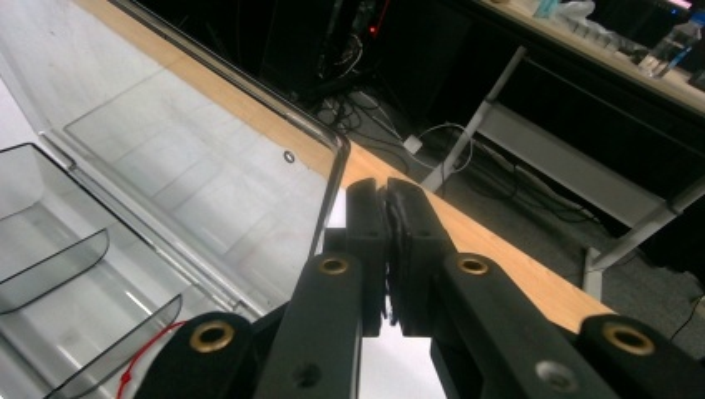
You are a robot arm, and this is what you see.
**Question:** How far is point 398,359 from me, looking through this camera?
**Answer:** About 8.8 inches.

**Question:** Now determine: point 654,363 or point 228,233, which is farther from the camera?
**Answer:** Point 228,233.

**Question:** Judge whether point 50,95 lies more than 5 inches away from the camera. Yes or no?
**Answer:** Yes.

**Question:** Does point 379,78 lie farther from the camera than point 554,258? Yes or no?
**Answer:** Yes.

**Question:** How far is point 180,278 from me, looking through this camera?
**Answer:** About 7.1 inches.

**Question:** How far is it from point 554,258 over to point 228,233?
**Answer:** About 60.7 inches.

